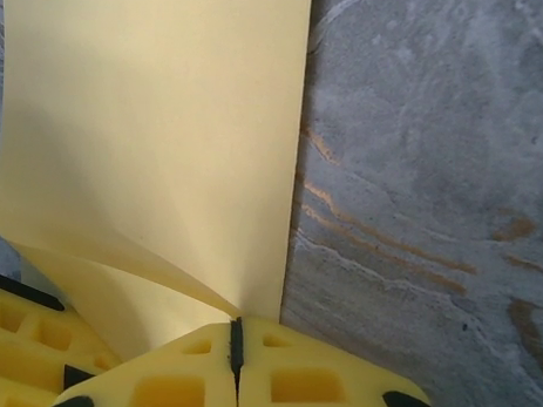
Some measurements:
- the paper at column 161, row 77 horizontal side vs hand: Left.
- the paper at column 161, row 77 vertical displacement from end effector boresight, wrist camera: 4.8 cm up.
- gripper advance needed to reach the paper at column 161, row 77: 2.6 cm.
